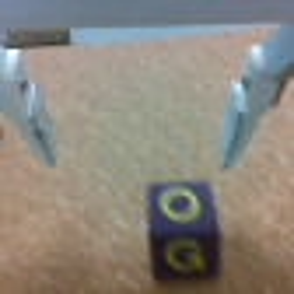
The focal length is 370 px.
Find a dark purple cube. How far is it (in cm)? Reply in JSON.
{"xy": [180, 229], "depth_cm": 17.6}
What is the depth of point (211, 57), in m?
0.42
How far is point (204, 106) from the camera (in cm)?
33.2
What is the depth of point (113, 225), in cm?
22.3
